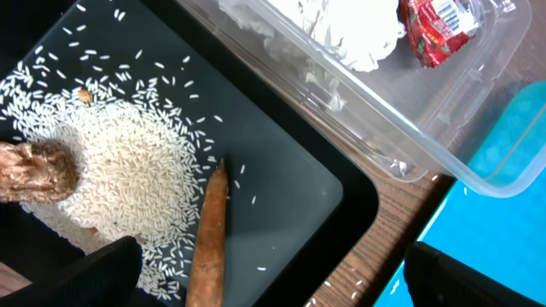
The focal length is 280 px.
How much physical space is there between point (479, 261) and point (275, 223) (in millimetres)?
192

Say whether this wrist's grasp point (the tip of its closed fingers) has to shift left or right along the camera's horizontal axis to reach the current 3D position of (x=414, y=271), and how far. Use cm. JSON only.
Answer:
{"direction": "right", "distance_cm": 4.7}

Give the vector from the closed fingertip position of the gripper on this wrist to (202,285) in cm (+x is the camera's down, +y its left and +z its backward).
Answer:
(5.9, 4.9, -10.0)

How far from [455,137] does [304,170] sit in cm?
13.5

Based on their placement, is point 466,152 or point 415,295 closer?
point 415,295

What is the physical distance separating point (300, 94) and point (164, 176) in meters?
0.121

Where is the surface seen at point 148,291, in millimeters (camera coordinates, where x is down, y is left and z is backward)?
(107, 98, -215)

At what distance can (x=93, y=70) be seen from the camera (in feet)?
0.655

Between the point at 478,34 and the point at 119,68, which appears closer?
the point at 119,68

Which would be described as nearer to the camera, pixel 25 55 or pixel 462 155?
pixel 25 55

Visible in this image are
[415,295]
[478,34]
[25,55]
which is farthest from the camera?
[478,34]

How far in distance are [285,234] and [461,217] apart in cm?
15.9

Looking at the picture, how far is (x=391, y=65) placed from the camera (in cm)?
22.5

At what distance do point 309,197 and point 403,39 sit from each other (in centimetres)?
14.9

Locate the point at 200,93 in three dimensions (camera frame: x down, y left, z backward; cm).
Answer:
(-4.6, 5.6, -21.1)

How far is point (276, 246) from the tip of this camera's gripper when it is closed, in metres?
0.138

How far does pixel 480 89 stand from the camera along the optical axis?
23.6 centimetres

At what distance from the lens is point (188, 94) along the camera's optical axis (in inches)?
8.25

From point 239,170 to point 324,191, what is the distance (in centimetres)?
7.2

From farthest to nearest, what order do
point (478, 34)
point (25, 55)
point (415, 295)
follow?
1. point (478, 34)
2. point (25, 55)
3. point (415, 295)

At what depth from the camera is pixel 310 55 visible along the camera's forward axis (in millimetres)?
116

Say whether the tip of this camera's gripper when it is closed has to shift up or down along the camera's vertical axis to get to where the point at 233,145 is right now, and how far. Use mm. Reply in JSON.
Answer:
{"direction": "up", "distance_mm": 40}

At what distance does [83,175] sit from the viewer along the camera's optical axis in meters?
0.201

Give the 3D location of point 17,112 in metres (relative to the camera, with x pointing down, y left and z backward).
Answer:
(-0.029, 0.183, -0.196)

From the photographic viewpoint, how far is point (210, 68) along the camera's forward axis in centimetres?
21.1

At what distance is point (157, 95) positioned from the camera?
0.206 meters

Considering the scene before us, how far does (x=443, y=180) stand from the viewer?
0.242 m
